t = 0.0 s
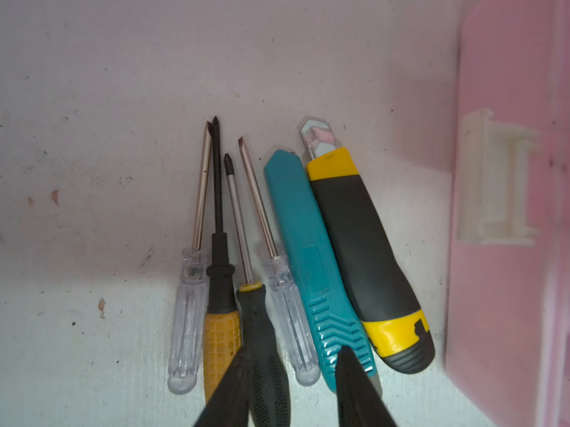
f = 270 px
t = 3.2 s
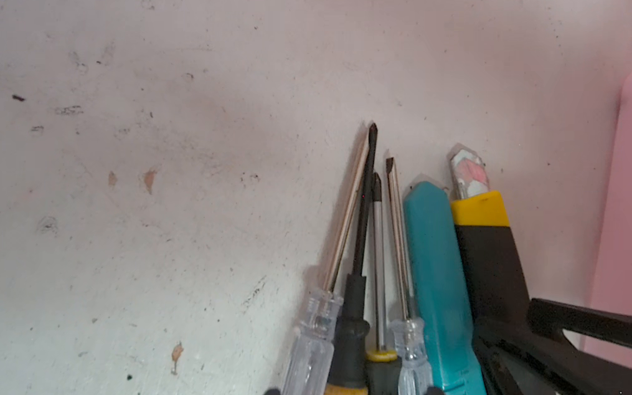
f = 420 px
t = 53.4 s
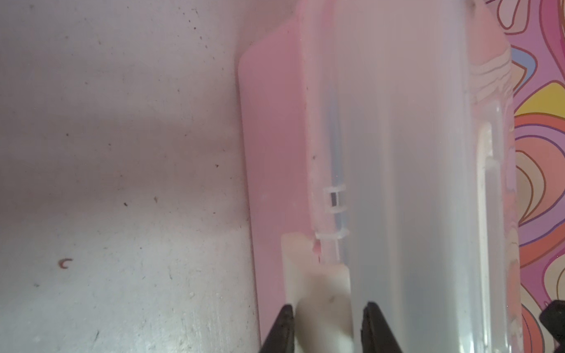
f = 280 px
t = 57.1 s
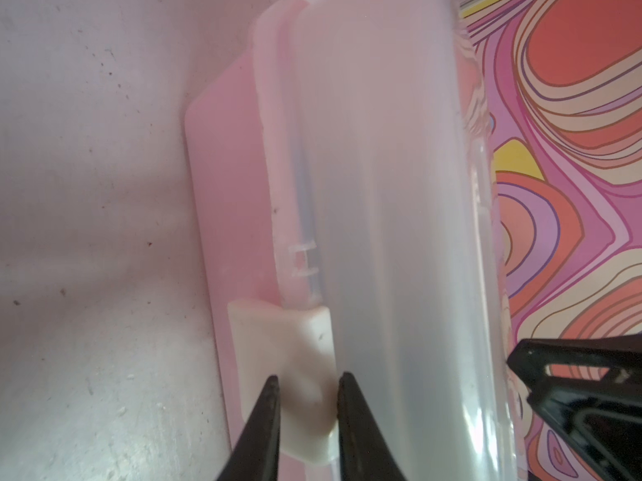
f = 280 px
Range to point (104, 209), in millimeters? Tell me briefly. The camera sees point (104, 209) at a depth of 114 mm.
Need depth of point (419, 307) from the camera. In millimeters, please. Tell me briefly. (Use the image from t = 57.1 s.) Point (419, 307) sits 79 mm from the camera.
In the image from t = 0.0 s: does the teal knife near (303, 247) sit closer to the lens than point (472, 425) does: yes
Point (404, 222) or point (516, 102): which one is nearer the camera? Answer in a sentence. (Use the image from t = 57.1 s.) Of point (404, 222) and point (516, 102), the lower depth value goes to point (404, 222).
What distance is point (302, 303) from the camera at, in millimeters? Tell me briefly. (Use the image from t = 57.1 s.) The z-distance from the camera to point (302, 303) is 90 mm.
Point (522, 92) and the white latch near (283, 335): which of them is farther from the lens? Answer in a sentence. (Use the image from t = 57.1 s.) Of point (522, 92) and the white latch near (283, 335), the one with the larger depth is point (522, 92).
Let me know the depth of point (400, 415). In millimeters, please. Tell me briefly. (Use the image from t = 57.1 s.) The distance from the camera to point (400, 415) is 85 mm.
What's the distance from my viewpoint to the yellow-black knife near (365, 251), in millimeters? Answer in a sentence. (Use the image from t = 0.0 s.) Relative to the camera, the yellow-black knife near (365, 251) sits at a depth of 163 mm.
